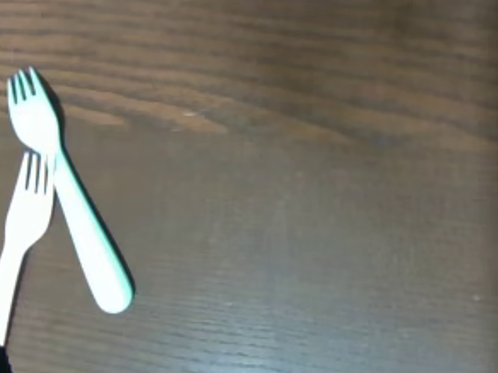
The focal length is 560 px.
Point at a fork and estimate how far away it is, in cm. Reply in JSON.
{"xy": [33, 118], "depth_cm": 33.7}
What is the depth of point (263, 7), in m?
0.336
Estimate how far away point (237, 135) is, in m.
0.329
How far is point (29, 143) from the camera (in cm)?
33.8
